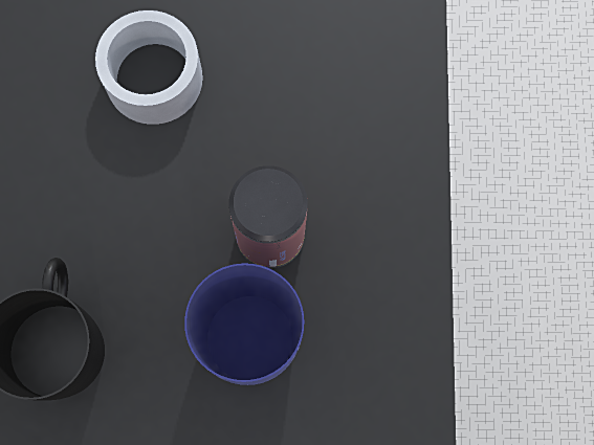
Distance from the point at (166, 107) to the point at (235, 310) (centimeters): 21
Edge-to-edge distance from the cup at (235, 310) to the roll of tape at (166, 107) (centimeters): 19
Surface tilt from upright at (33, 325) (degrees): 90
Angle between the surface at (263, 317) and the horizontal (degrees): 0
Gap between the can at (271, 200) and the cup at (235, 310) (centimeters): 2
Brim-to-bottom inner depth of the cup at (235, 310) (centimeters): 12
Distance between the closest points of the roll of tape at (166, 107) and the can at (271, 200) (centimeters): 12
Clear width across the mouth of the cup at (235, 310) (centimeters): 9
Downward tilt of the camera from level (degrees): 75
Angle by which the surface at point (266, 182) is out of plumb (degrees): 90
